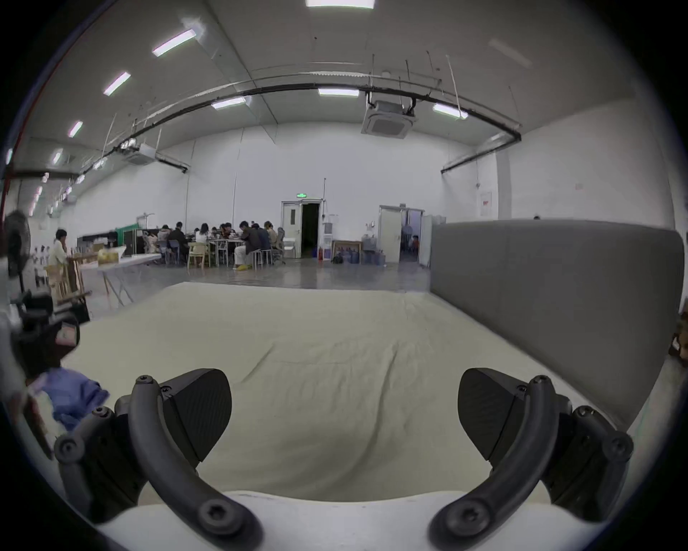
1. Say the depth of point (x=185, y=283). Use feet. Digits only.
4.4
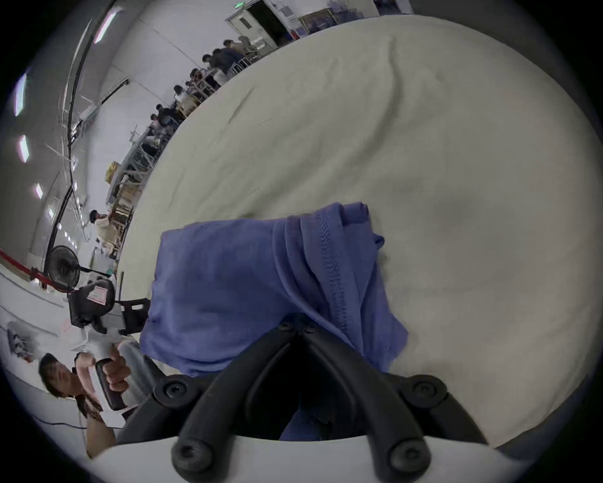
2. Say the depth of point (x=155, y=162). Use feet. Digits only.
19.1
